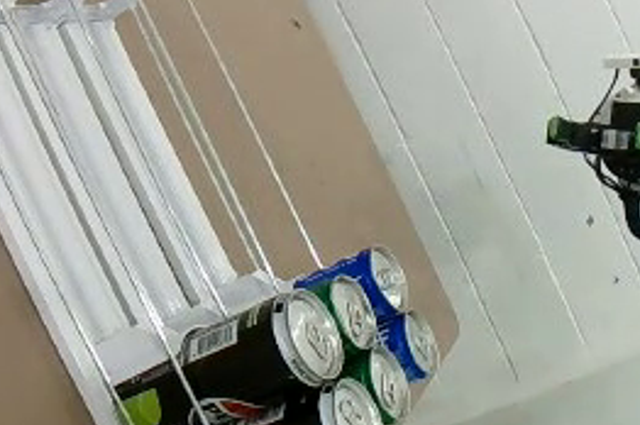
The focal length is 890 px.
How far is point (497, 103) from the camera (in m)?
2.036
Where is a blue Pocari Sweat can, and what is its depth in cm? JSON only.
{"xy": [406, 335], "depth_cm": 62.3}
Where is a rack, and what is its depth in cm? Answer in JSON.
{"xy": [123, 262], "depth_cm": 59.0}
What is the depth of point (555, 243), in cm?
206.0
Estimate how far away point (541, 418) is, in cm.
216.2
